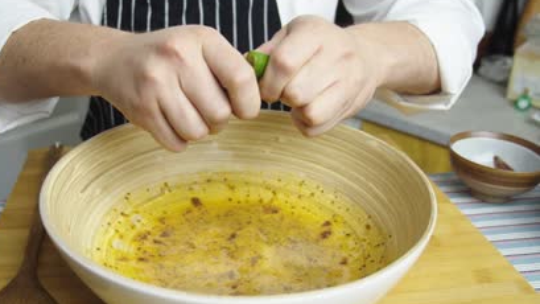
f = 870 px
Determine whether the spoon handle or the bowl rim @ (225, 298) is closer to the camera.
the bowl rim
Please, the length of the yellow sauce in bowl?
9.7 inches
Distance of the yellow sauce in bowl from the lens?
29.5 inches
